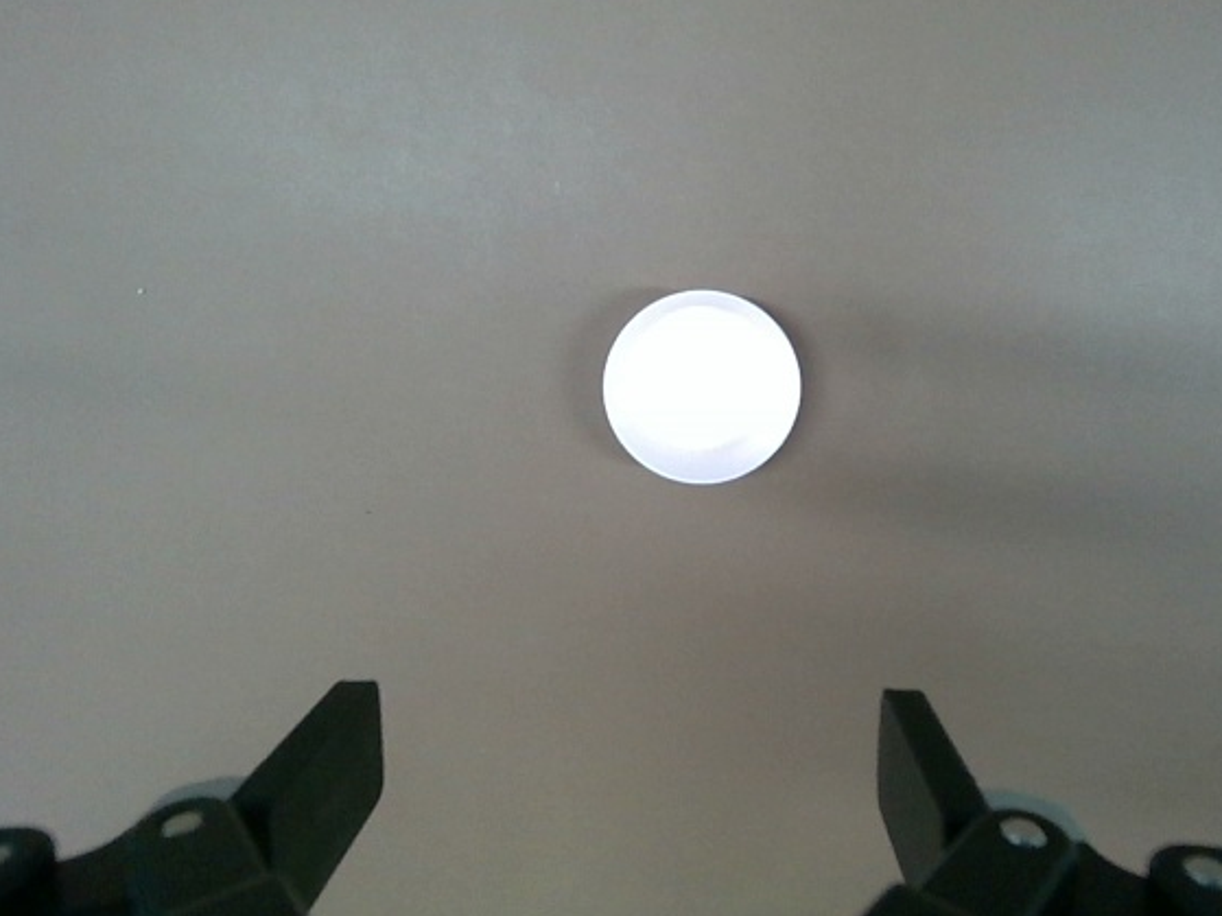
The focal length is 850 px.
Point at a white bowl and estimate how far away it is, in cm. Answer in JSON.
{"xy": [700, 385], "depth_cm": 55.3}
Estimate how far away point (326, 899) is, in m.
0.647
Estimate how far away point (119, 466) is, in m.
0.583
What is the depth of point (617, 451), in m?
0.571
